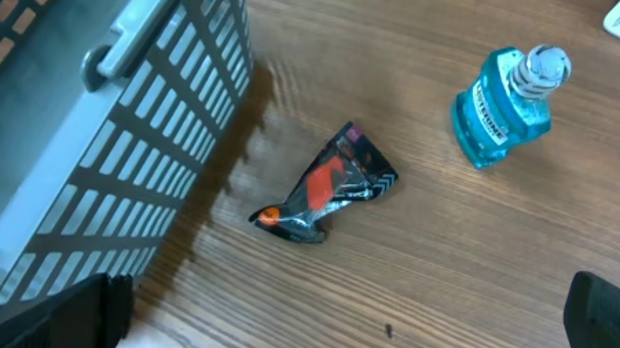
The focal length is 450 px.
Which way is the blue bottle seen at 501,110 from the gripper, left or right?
To line up with the blue bottle seen at 501,110, the gripper must shift right.
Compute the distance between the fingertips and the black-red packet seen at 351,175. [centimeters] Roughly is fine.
The distance from the fingertips to the black-red packet seen at 351,175 is 34 cm.
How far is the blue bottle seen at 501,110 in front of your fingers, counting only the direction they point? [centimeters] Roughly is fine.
For the fingertips to be even with the blue bottle seen at 501,110, the arm must advance 26 cm.
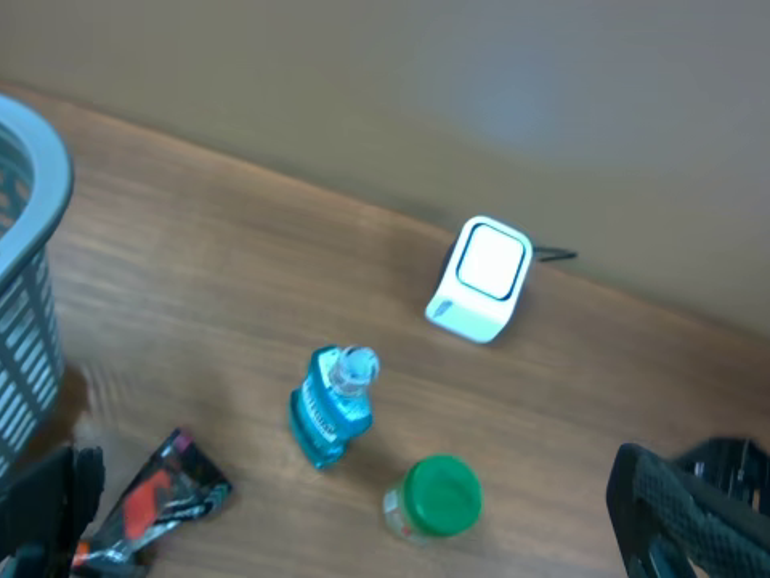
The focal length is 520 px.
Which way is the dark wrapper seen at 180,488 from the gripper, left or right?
To line up with the dark wrapper seen at 180,488, the gripper must shift left.
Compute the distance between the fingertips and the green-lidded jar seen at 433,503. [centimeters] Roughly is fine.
The distance from the fingertips to the green-lidded jar seen at 433,503 is 38 cm.
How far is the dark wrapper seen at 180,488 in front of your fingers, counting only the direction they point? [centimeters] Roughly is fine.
For the fingertips to be even with the dark wrapper seen at 180,488, the arm must advance 26 cm.
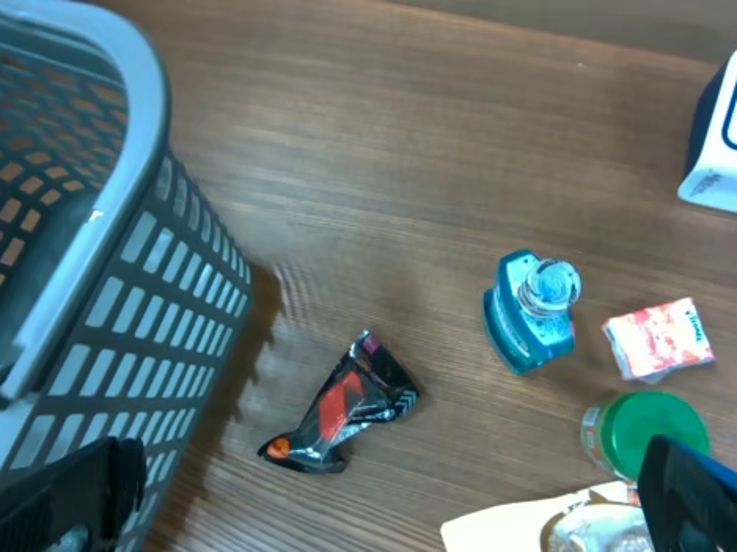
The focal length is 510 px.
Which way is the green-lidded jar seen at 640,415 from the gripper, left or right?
To line up with the green-lidded jar seen at 640,415, the gripper must shift right.
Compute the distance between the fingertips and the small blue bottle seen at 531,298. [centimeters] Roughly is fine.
The distance from the fingertips to the small blue bottle seen at 531,298 is 22 cm.
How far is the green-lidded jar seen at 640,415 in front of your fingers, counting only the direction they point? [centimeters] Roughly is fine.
For the fingertips to be even with the green-lidded jar seen at 640,415, the arm must advance 21 cm.
